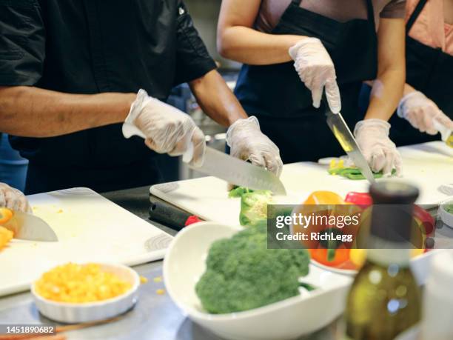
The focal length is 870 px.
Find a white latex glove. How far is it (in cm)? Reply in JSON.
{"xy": [166, 127], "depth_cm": 152.9}
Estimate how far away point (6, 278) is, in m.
1.224
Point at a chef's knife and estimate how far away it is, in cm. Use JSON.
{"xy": [226, 167], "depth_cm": 155.6}
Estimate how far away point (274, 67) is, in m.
1.986
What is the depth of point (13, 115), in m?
1.537
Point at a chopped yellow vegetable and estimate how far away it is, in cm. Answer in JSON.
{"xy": [80, 284], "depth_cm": 111.7}
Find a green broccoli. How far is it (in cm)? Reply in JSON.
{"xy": [249, 273], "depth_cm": 104.1}
